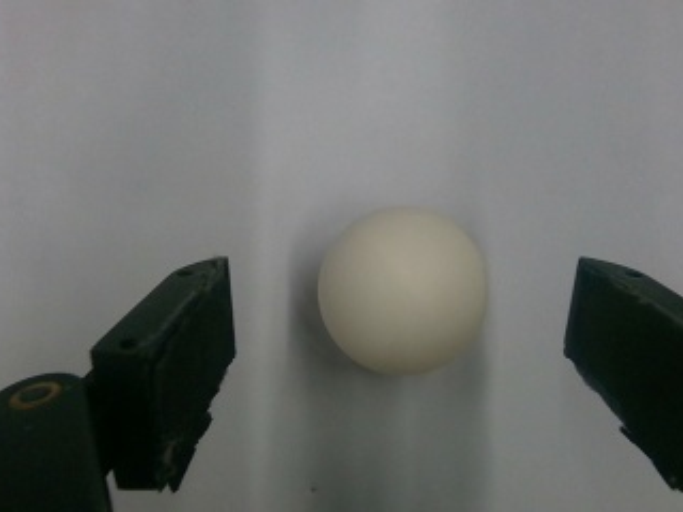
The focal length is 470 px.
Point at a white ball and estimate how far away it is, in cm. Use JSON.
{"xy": [402, 272], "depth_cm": 9.4}
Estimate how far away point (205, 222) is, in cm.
13.4
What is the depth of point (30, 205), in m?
0.132
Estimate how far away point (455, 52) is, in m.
0.144
